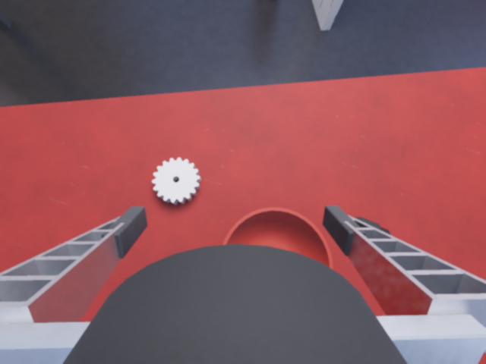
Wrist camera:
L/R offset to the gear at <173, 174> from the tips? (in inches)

Taken left-right from the claw, the gear at <173, 174> is located 2.5 inches to the left.

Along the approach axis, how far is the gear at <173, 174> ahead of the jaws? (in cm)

Measured along the approach axis, the fingertips are short of the gear at <173, 174> by 11.6 centimeters.

